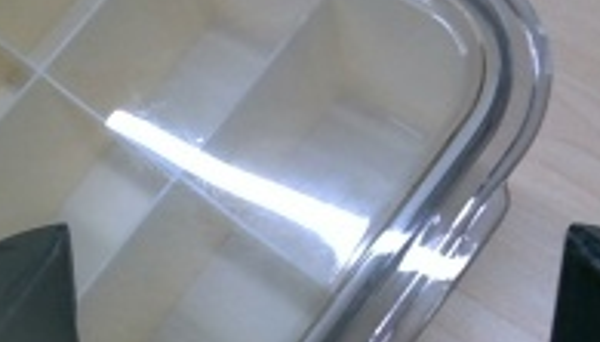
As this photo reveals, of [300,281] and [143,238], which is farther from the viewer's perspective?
[300,281]

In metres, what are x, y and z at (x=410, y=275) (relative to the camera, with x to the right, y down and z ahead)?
(0.020, 0.019, 0.124)

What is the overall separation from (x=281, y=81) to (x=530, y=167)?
0.079 m

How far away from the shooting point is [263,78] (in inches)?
7.17

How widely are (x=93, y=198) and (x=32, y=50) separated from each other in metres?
0.068

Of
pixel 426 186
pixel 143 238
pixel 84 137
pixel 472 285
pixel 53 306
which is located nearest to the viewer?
pixel 53 306

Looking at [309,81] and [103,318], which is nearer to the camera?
[103,318]

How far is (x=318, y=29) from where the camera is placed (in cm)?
18.8

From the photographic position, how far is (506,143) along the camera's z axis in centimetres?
12.6

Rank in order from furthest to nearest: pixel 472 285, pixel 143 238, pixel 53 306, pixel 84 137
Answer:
pixel 84 137, pixel 472 285, pixel 143 238, pixel 53 306

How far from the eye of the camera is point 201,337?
0.200 m

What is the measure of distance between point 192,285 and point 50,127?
6.6 centimetres

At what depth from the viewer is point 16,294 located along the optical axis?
7.7cm

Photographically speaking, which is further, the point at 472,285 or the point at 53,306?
the point at 472,285

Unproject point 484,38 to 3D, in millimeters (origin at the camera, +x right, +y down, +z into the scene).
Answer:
(36, -26, 137)

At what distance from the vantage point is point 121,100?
0.744 ft

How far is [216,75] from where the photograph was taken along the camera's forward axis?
0.234m

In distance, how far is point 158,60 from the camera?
23.0 cm

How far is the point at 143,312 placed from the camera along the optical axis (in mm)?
194

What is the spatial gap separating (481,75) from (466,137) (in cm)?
1.4

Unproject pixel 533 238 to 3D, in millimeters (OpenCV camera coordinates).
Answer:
(67, 20, 196)

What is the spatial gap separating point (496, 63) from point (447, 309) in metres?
0.085

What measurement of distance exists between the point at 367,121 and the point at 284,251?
0.160ft
